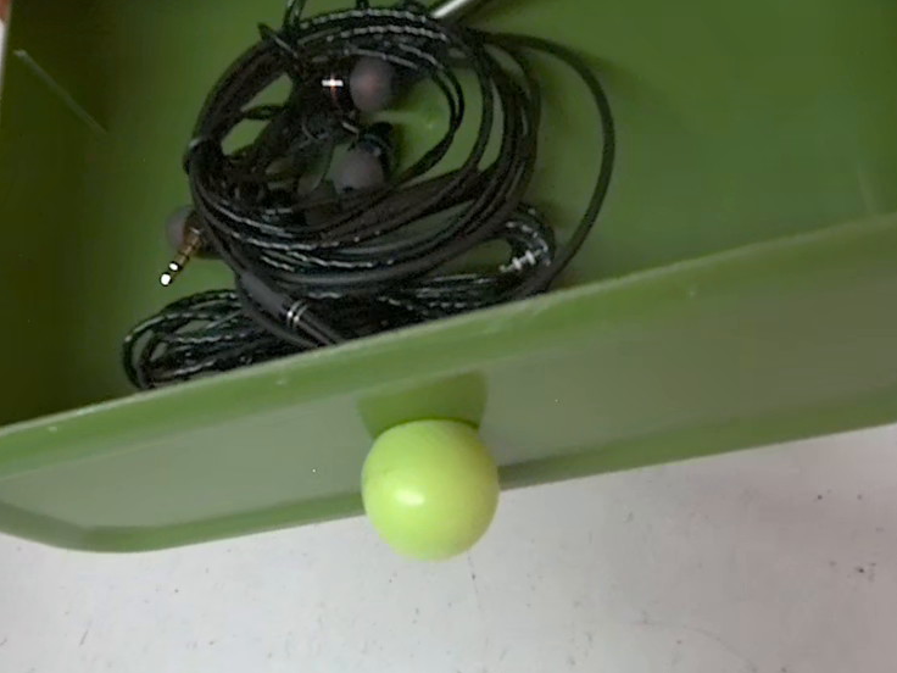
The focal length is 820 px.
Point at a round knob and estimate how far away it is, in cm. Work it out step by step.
Position in the image: (432, 476)
Edge pixels: (362, 489), (497, 489)
Size in pixels = 497 − 362 = 135 px
Actual size ≈ 2.3 cm
Distance from the camera = focal length × actual size ÷ size in pixels = 820 × 2.3 ÷ 135 = 14.0 cm
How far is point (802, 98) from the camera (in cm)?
16.4
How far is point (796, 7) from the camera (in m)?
0.17
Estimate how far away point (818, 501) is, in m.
0.21
